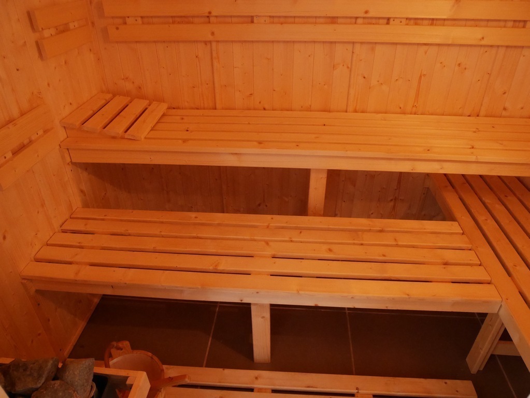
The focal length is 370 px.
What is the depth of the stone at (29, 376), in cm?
74.2
